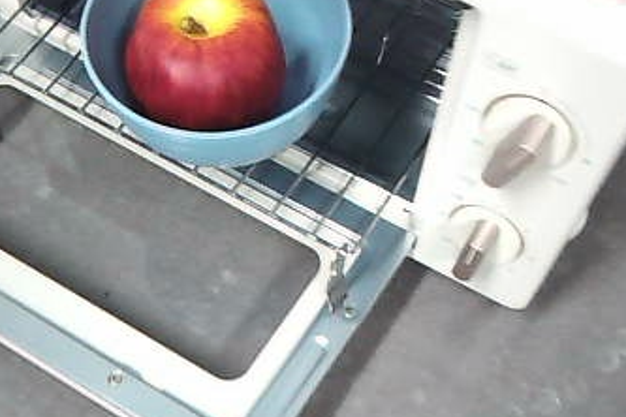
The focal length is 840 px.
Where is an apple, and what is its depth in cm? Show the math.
Pixel: (203, 46)
Edge pixels: (126, 51), (282, 51)
Span in pixels = 282 − 126 = 156 px
True span ≈ 6.9 cm
Distance = focal length × true span / span in pixels = 840 × 6.9 / 156 = 37.2 cm
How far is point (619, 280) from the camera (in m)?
0.474
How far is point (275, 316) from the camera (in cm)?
46.9
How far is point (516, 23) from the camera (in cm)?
29.0
